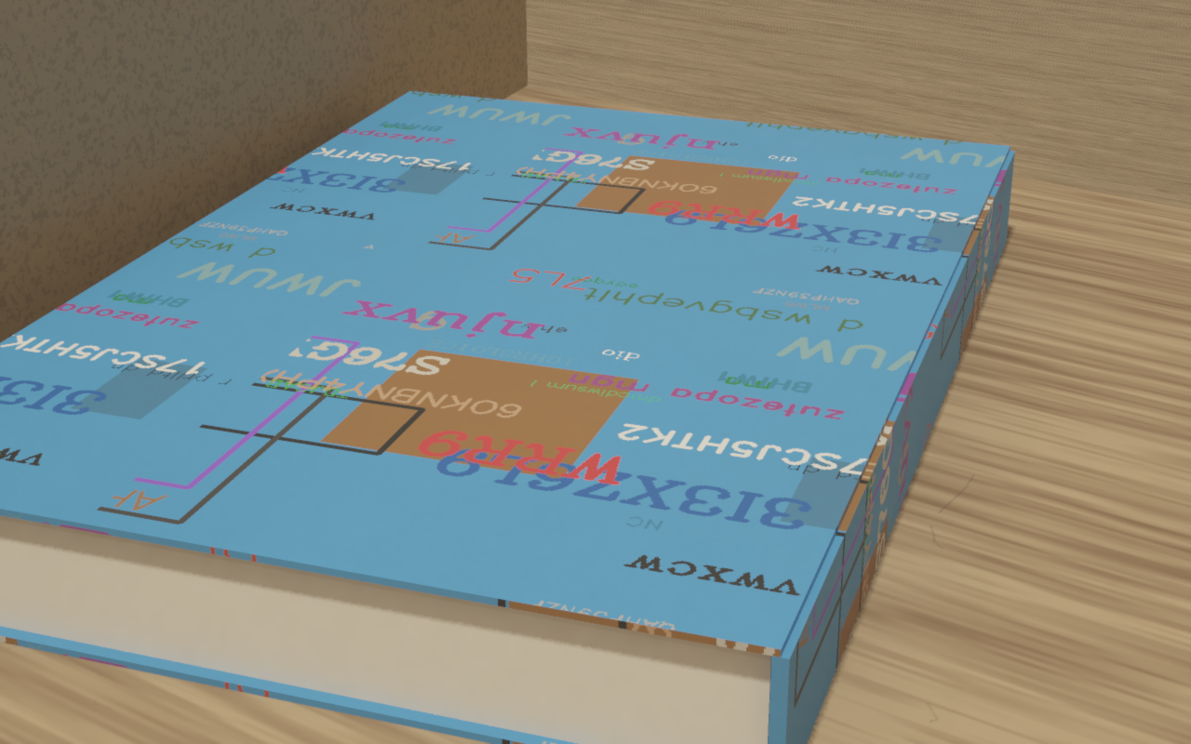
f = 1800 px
estimated depth of the spot at pixel [1080, 198]	39.6 centimeters.
the spot at pixel [849, 265] range from camera	30.2 centimeters.
the spot at pixel [67, 232] to the spot at pixel [300, 378] straight line	7.8 centimeters.
spatial distance the spot at pixel [1080, 198] to the spot at pixel [547, 281]	15.4 centimeters.
Distance (the spot at pixel [1183, 347], the spot at pixel [849, 265])	6.6 centimeters.
camera range to the spot at pixel [1183, 347]	32.1 centimeters.
the spot at pixel [67, 232]/the spot at pixel [300, 378] closer to camera	The spot at pixel [300, 378].
the spot at pixel [676, 222] distance from viewpoint	32.2 centimeters.
